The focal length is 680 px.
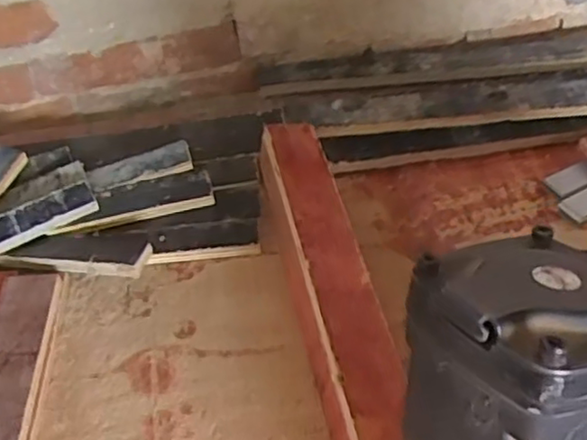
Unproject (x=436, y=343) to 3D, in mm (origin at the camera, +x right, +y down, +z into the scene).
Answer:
(50, 43, 240)

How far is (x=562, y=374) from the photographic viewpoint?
20.7cm

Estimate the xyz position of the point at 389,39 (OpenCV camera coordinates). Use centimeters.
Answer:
(11.7, -22.1, 83.4)

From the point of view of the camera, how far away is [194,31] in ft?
2.497

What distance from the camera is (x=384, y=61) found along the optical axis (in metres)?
0.823

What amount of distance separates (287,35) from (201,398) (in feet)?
1.469

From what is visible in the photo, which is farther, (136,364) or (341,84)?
(341,84)

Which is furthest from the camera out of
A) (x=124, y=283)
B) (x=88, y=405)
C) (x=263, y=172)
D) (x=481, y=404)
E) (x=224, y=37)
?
(x=224, y=37)

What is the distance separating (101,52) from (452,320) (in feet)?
2.051

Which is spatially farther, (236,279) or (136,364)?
(236,279)

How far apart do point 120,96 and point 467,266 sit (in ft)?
2.034

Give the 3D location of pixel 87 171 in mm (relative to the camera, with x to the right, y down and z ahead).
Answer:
(-205, -48, 665)

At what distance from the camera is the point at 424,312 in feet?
0.795

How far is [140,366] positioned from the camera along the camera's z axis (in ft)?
1.807

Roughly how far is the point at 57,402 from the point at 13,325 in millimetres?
73

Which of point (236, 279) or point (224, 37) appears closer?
point (236, 279)

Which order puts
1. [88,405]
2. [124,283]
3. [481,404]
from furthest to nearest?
1. [124,283]
2. [88,405]
3. [481,404]

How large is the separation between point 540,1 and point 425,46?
0.146 m

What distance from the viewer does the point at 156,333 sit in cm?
57.4

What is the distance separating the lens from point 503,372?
217mm

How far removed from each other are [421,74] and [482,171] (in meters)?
0.164

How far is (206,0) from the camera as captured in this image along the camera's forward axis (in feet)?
2.417

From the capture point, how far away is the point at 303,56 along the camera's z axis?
82.0 cm
